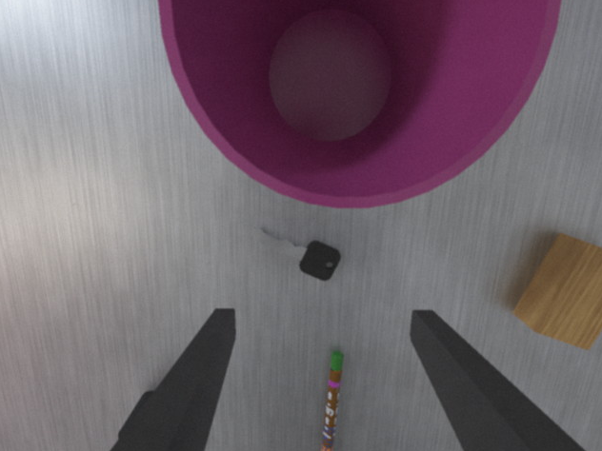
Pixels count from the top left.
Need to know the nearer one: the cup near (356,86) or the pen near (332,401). The cup.
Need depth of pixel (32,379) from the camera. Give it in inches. 8.1 inches.
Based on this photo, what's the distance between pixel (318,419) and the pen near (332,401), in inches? 0.9 inches.
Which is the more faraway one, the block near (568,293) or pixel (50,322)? Pixel (50,322).
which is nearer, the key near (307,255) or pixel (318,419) The key near (307,255).
